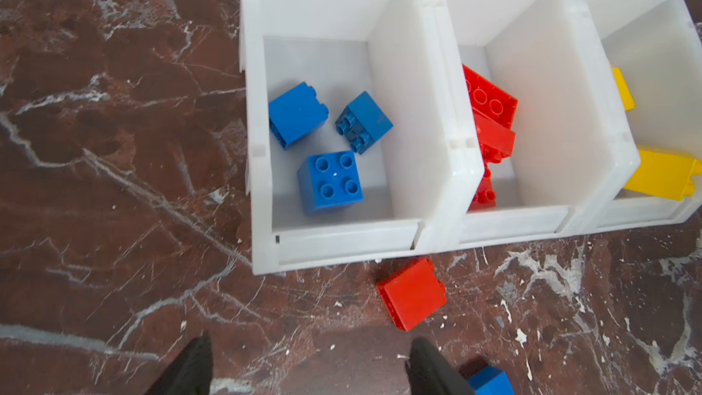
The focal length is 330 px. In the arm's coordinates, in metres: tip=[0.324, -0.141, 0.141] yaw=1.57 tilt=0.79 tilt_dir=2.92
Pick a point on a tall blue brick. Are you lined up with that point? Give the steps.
Tall blue brick: at (329, 183)
Going straight down, the gripper lands at: (263, 312)
Gap right in the image ≈ 0.034 m
Gap up in the image ≈ 0.073 m
Image right, in the arm's axes = (cos(yaw), sin(yaw)) = (cos(1.57), sin(1.57)) = (0.001, 1.000)
Image up, in the arm's axes = (-sin(yaw), cos(yaw)) = (-1.000, 0.001)
Move = gap right · image right + gap up · image up = 0.034 · (0.001, 1.000) + 0.073 · (-1.000, 0.001) = (-0.073, 0.034) m
Target = tip + move = (0.324, -0.141) + (-0.073, 0.034) = (0.251, -0.107) m
Length of the move = √((-0.073)² + 0.034²) = 0.081 m
Lined up (within 0.02 m)? 0.081 ≥ 0.02, so no
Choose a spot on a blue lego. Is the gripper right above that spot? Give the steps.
Blue lego: at (362, 124)
Going straight down, the gripper lands at: (263, 312)
Gap right in the image ≈ 0.061 m
Gap up in the image ≈ 0.117 m
Image right, in the arm's axes = (cos(yaw), sin(yaw)) = (cos(1.57), sin(1.57)) = (0.001, 1.000)
Image up, in the arm's axes = (-sin(yaw), cos(yaw)) = (-1.000, 0.001)
Move = gap right · image right + gap up · image up = 0.061 · (0.001, 1.000) + 0.117 · (-1.000, 0.001) = (-0.117, 0.061) m
Target = tip + move = (0.324, -0.141) + (-0.117, 0.061) = (0.207, -0.080) m
Length of the move = √((-0.117)² + 0.061²) = 0.132 m
Lined up (within 0.02 m)? 0.132 ≥ 0.02, so no
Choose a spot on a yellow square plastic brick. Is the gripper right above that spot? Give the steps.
Yellow square plastic brick: at (664, 175)
Going straight down, the gripper lands at: (263, 312)
Gap right in the image ≈ 0.303 m
Gap up in the image ≈ 0.091 m
Image right, in the arm's axes = (cos(yaw), sin(yaw)) = (cos(1.57), sin(1.57)) = (0.001, 1.000)
Image up, in the arm's axes = (-sin(yaw), cos(yaw)) = (-1.000, 0.001)
Move = gap right · image right + gap up · image up = 0.303 · (0.001, 1.000) + 0.091 · (-1.000, 0.001) = (-0.091, 0.303) m
Target = tip + move = (0.324, -0.141) + (-0.091, 0.303) = (0.233, 0.162) m
Length of the move = √((-0.091)² + 0.303²) = 0.316 m
Lined up (within 0.02 m)? 0.316 ≥ 0.02, so no
